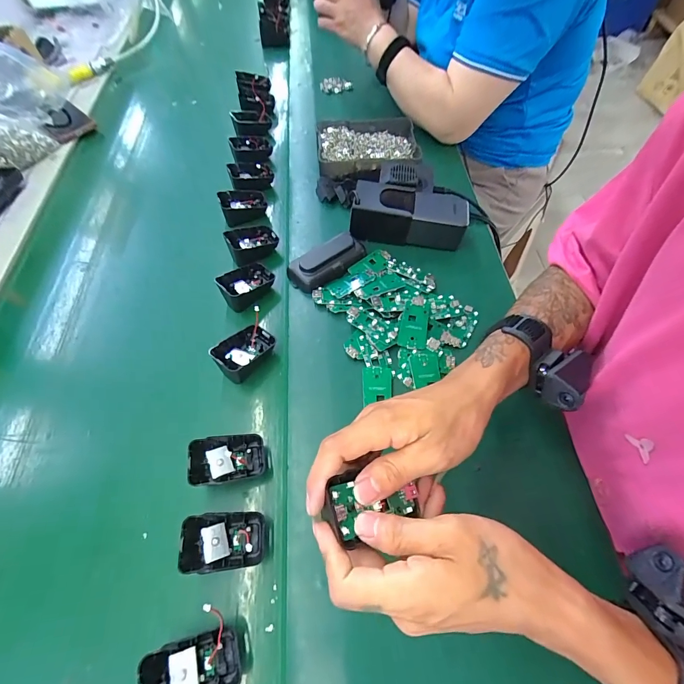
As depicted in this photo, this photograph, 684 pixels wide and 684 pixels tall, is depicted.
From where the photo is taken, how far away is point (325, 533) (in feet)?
0.73

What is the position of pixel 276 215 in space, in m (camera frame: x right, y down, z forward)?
(-0.102, -0.196, 0.559)

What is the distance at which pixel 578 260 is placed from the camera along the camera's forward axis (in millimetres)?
349

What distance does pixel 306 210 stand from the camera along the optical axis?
21.80 inches

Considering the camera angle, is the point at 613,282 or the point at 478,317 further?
the point at 478,317

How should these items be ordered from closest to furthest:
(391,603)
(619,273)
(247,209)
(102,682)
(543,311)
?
(391,603) < (619,273) < (543,311) < (102,682) < (247,209)

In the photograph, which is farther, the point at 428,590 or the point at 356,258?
the point at 356,258

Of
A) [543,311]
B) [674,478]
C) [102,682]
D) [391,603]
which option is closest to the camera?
[391,603]

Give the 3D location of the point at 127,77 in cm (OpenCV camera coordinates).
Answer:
(-52.4, -64.5, 87.7)

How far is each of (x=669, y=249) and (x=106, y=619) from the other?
64.2 centimetres

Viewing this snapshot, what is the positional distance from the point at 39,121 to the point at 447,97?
2.324ft

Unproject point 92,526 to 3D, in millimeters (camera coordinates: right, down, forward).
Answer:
(-314, 232, 453)

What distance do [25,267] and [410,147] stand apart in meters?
0.65

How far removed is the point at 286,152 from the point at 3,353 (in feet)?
1.74

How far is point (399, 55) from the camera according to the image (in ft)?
1.95

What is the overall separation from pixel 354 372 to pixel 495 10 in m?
0.58

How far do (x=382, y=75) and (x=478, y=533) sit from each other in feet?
2.35

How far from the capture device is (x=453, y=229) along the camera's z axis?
48.1 centimetres

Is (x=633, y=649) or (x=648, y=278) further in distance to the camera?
(x=648, y=278)

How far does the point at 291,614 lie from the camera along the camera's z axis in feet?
1.00

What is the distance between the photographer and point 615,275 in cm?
29.7

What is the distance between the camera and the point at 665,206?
245mm

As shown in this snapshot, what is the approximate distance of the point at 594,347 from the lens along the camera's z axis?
350 millimetres
